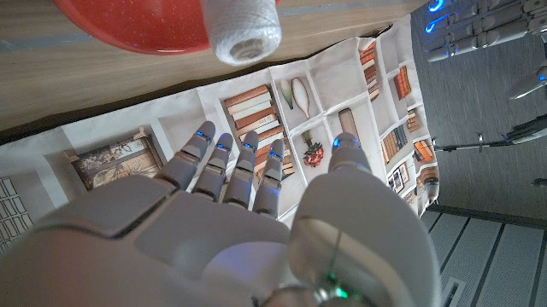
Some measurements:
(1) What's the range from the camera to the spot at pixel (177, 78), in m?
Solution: Roughly 0.396 meters
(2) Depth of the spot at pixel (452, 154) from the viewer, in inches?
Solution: Roughly 61.0 inches
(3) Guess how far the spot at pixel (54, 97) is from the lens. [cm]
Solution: Roughly 28.4 centimeters
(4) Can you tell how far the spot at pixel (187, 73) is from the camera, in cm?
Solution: Roughly 39.7 centimeters
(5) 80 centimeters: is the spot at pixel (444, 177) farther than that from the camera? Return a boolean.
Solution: True
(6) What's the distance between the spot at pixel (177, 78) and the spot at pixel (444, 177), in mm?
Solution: Roughly 2144 millimeters
